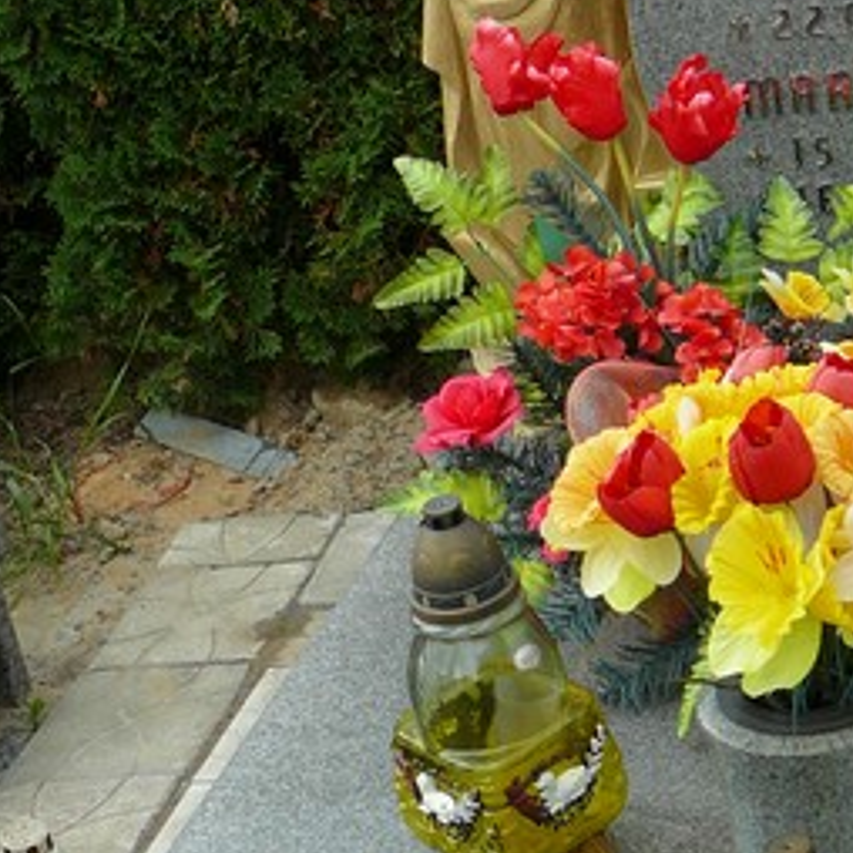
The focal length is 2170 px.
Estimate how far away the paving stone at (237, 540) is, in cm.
325.2
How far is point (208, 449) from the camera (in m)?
3.446
